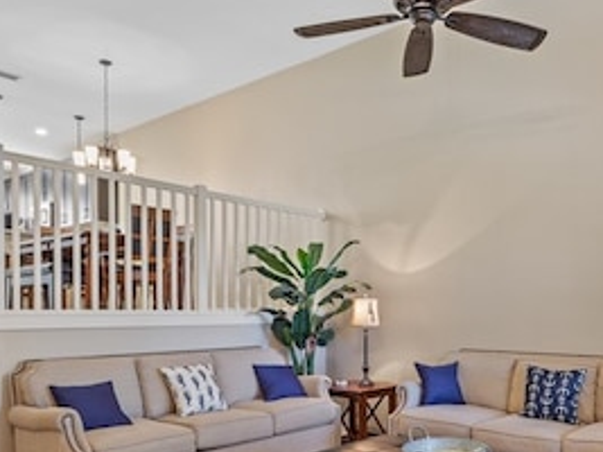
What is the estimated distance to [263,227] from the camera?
20.2ft

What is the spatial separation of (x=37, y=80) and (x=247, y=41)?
2678 millimetres

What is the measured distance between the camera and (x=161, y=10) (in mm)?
5953

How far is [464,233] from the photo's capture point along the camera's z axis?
205 inches

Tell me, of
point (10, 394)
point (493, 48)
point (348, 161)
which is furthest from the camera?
point (348, 161)

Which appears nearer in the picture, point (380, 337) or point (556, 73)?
point (556, 73)

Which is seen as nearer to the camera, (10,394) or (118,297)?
(10,394)

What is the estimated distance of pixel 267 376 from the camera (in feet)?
16.5

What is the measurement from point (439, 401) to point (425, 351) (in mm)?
955

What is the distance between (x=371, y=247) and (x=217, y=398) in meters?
2.19

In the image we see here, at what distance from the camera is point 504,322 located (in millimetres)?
4804

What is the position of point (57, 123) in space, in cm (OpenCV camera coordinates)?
(-323, -129, 936)

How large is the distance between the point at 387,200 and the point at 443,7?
2938mm

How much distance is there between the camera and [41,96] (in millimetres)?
8258

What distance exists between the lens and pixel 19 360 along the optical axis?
4.32 m

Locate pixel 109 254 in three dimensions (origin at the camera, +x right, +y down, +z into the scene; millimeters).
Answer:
(-1433, 264, 5033)

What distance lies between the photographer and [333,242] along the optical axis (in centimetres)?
643

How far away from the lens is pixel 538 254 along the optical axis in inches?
183

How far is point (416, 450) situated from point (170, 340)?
2667 millimetres

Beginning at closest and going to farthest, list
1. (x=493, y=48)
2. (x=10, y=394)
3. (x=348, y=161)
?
(x=10, y=394) → (x=493, y=48) → (x=348, y=161)

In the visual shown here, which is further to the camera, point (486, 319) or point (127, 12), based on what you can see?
point (127, 12)

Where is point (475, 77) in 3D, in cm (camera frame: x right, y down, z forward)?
(152, -123, 531)

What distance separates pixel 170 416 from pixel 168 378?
286 millimetres
